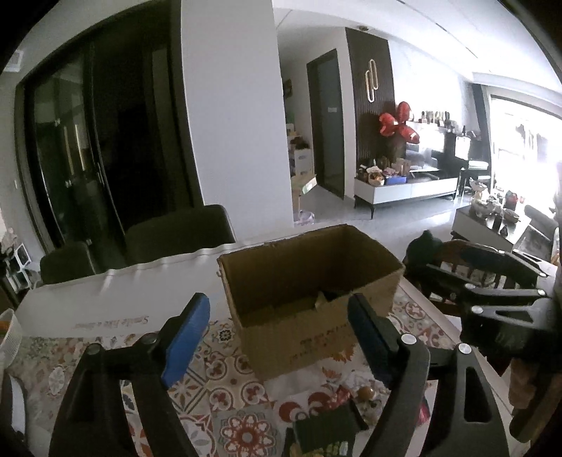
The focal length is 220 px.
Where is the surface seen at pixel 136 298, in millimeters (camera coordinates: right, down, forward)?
(-368, 155, 459)

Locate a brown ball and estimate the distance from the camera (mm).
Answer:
[365,392], 233 mm

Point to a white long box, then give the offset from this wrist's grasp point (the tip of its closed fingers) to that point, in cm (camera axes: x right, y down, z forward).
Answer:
(116, 299), offset (-44.6, 13.1, 32.4)

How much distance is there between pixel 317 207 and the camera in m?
2.722

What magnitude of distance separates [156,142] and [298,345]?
150.3 cm

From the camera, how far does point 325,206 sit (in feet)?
9.019

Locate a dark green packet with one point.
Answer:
[327,429]

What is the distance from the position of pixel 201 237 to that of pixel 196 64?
1.073 meters

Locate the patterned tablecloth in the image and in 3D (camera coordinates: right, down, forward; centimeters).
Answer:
(225, 366), at (-8.9, 21.2, 30.9)

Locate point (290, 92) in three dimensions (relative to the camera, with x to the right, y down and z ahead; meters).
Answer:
(0.226, -2.817, 3.457)

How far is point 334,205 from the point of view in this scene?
2.741 meters

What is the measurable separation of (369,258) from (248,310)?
238 millimetres

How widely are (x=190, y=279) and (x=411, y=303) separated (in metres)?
0.527

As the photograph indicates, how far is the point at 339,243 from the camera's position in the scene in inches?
15.21

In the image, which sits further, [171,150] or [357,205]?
[357,205]

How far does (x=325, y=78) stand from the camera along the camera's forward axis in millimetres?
2446

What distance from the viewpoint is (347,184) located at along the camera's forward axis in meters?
2.670

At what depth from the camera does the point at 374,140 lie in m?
2.262

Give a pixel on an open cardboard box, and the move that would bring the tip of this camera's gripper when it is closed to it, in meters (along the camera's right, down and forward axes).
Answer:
[309, 299], offset (0.062, 0.085, 0.287)

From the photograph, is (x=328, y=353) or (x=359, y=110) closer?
(x=328, y=353)

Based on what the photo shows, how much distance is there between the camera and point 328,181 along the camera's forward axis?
328.0cm
